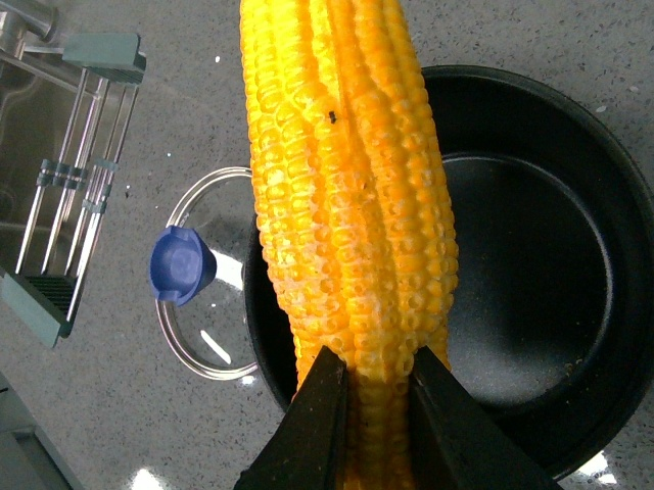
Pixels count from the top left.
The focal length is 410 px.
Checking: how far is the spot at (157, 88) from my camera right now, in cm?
40.3
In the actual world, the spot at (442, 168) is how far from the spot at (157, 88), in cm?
39.3
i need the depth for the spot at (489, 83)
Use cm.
14.4
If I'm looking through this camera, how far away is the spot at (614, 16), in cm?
19.9
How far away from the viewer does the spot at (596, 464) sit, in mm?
183
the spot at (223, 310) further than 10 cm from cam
Yes.
